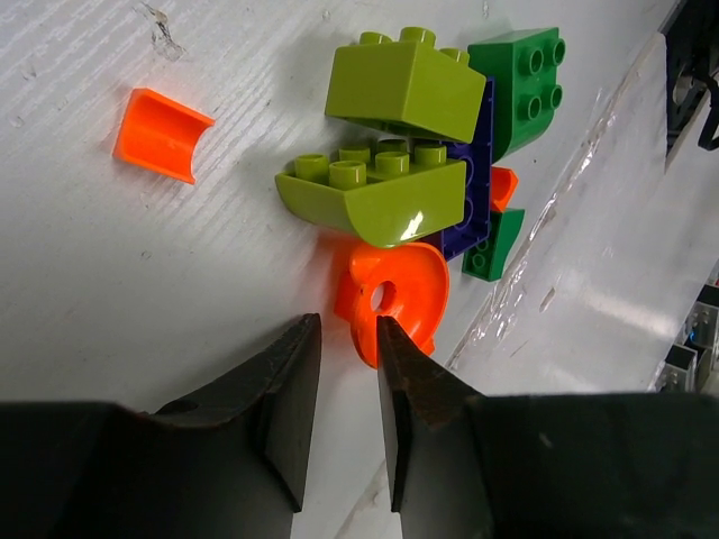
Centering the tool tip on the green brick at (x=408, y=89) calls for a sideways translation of 17 millimeters right.
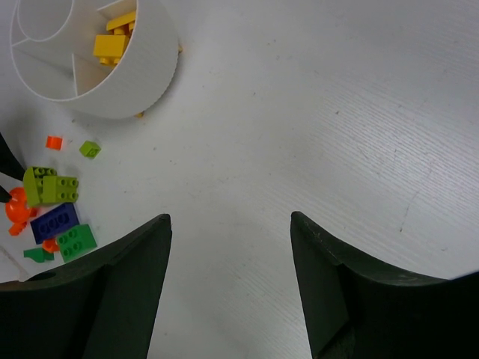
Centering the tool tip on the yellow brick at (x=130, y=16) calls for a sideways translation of 91 millimeters left.
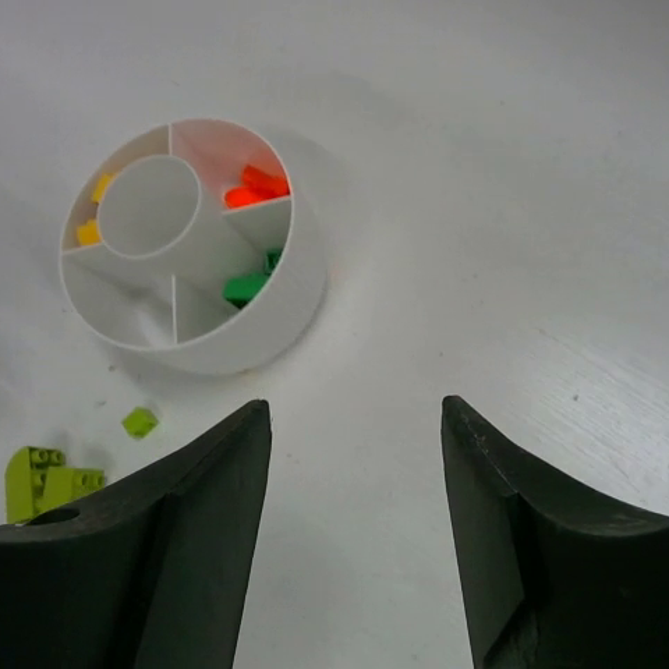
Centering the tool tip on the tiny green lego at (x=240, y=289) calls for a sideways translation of 73 millimeters left.
